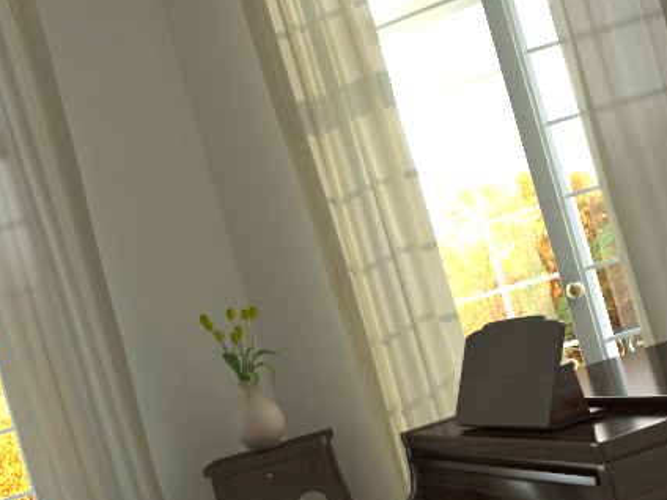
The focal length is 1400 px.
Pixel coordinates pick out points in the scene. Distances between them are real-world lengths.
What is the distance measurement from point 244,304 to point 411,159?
1.12 meters

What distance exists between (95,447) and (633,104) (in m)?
2.54

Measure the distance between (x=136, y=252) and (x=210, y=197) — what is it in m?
0.41

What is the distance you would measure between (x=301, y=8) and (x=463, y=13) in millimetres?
702

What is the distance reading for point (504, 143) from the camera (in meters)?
5.79

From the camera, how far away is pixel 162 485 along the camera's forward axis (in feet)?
19.5

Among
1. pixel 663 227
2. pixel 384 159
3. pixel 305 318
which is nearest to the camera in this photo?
pixel 663 227

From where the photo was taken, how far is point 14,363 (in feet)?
18.6

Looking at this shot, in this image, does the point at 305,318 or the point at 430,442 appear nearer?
the point at 430,442

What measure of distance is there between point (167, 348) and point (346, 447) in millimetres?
882

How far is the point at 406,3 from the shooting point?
234 inches

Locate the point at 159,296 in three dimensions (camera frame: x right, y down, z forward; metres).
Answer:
(-0.75, 0.20, 6.03)

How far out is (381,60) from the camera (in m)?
5.48

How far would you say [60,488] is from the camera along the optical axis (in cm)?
570

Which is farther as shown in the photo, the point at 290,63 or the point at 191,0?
the point at 191,0

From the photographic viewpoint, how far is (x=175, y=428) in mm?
5983

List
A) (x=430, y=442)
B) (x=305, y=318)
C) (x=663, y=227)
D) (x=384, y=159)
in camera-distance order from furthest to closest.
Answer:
(x=305, y=318), (x=384, y=159), (x=663, y=227), (x=430, y=442)

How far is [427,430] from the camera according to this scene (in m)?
4.35

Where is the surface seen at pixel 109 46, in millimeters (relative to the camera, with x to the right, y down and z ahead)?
(-967, -876, 6100)

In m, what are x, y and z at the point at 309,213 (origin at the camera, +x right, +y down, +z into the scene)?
(-0.10, -0.15, 5.69)

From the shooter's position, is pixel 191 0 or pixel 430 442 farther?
pixel 191 0

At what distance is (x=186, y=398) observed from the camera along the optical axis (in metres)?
6.01

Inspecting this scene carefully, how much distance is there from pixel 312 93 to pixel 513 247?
1053 mm
